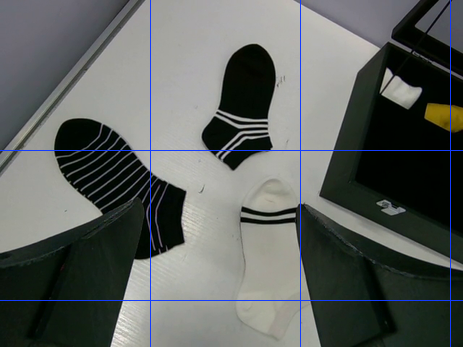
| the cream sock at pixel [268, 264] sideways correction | 5.4 centimetres to the right |
